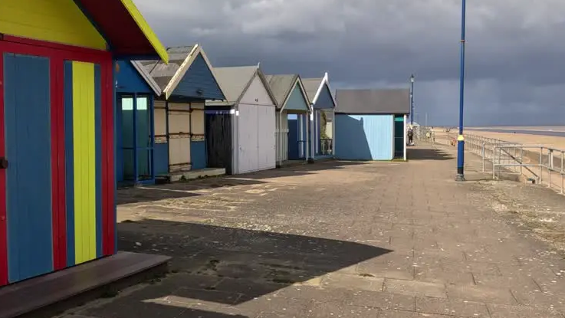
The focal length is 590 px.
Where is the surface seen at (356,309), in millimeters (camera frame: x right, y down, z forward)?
(714, 1475, 5833)

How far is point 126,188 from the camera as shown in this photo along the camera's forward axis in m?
16.5

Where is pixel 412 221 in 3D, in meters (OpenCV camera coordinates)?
(2.51, 1.20, 11.61)

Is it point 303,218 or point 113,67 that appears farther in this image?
point 303,218

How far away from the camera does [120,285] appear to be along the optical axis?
6257 millimetres

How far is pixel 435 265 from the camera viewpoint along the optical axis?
7863mm

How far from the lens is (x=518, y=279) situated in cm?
722

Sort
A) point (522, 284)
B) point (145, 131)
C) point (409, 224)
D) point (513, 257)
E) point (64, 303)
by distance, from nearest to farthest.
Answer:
point (64, 303), point (522, 284), point (513, 257), point (409, 224), point (145, 131)

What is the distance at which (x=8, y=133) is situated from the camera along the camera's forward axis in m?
5.53

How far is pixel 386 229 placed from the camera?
10.6 meters

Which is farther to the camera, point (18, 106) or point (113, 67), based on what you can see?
point (113, 67)

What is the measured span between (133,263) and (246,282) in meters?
1.32

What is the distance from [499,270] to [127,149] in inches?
502

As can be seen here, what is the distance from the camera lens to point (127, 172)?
17887mm

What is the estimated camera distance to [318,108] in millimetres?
32871

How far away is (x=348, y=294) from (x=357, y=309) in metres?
0.51

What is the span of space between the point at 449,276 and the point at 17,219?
4.95 metres

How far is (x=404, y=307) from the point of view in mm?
5951

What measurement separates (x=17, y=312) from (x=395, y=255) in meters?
5.19

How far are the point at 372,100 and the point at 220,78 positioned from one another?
40.8 feet

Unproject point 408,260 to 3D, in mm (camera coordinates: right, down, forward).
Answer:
(1689, 1375, 8089)

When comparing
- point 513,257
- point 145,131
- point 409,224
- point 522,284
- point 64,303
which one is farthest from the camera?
point 145,131
